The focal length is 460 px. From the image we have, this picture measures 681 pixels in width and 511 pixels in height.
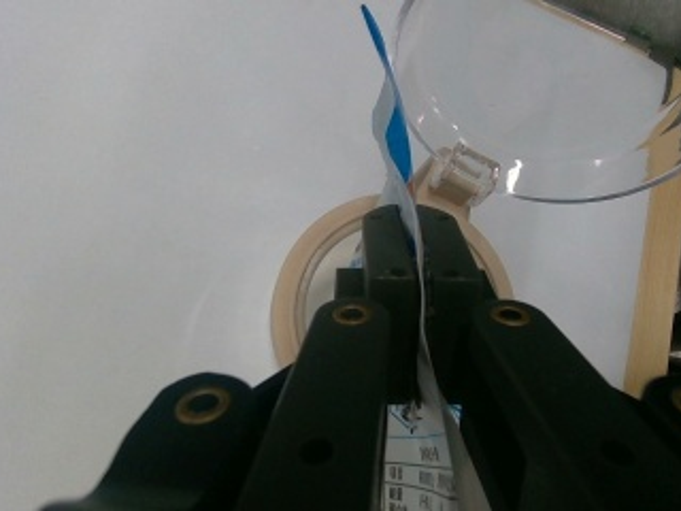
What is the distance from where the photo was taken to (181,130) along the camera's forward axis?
0.242 m

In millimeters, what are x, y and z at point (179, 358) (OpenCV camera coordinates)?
(-74, 48, 219)

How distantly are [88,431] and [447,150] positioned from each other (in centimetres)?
19.1

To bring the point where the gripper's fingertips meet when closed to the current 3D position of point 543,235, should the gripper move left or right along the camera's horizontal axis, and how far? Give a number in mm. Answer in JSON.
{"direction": "right", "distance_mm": 102}

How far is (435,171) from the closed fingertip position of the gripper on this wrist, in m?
0.051

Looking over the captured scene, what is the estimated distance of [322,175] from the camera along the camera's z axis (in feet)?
0.817

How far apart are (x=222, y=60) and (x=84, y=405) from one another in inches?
7.21

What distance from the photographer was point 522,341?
70 millimetres

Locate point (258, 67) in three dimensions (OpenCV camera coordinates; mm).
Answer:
(-44, -103, 257)

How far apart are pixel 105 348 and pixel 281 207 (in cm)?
10.4

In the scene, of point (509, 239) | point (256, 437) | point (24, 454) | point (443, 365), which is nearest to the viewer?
point (256, 437)

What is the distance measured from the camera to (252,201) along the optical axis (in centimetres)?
24.0

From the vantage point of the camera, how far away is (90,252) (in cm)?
22.3

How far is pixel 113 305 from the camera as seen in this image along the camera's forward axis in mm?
220

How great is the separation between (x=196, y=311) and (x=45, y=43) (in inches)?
6.12

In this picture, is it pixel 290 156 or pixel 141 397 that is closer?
pixel 141 397

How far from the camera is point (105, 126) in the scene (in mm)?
237

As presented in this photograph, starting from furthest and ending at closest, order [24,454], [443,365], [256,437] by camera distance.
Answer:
[24,454] > [443,365] > [256,437]

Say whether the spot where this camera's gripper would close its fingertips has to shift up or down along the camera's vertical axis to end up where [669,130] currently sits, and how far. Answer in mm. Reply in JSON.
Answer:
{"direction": "up", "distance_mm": 34}

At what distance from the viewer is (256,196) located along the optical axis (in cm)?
24.1

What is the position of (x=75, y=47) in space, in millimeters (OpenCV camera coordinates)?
(-133, -105, 243)

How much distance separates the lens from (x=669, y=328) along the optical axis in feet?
0.873

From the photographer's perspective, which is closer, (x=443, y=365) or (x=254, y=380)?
(x=443, y=365)

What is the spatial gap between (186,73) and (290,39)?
0.199ft

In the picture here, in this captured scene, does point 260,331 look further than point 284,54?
No

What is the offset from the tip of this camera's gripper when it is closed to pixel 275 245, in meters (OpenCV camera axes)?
(-0.050, -0.007, 0.127)

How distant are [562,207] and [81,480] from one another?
0.283 meters
